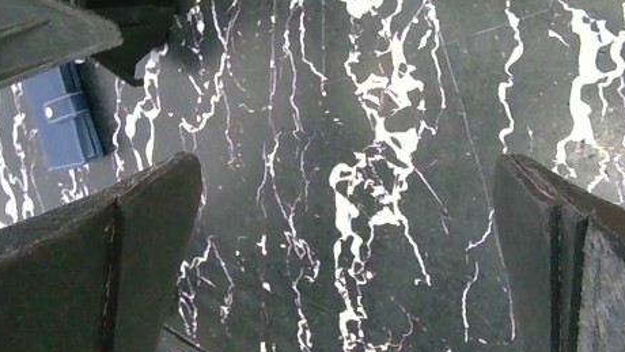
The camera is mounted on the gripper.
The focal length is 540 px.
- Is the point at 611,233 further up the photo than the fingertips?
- No.
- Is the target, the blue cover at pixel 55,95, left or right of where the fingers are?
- I'd say left.
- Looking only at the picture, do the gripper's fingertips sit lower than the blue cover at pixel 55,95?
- Yes.
